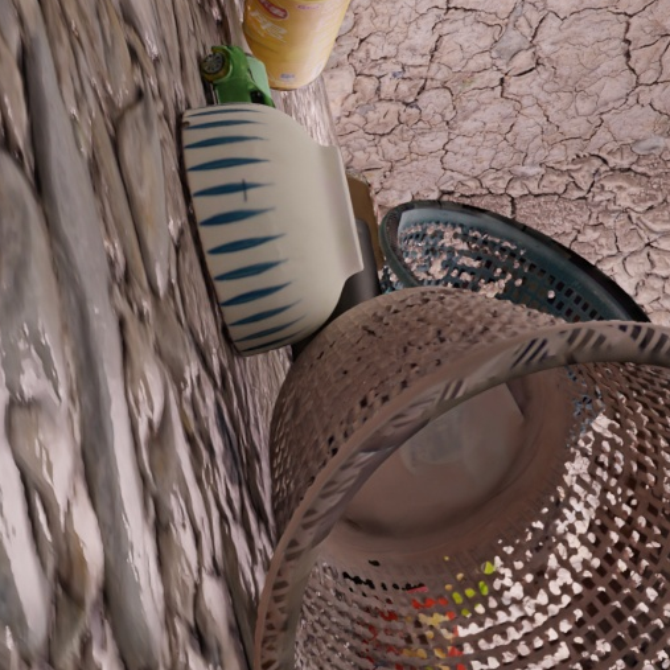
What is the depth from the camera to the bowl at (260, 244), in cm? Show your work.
Edge pixels: (242, 103), (292, 345)
True size across the line of sight ≈ 11.4 cm
Size in pixels = sqrt((292 - 242)^2 + (345 - 103)^2) = 247 px
Focal length ≈ 1210 px
Depth = focal length * true size / size in pixels = 1210 * 11.4 / 247 = 55.8 cm
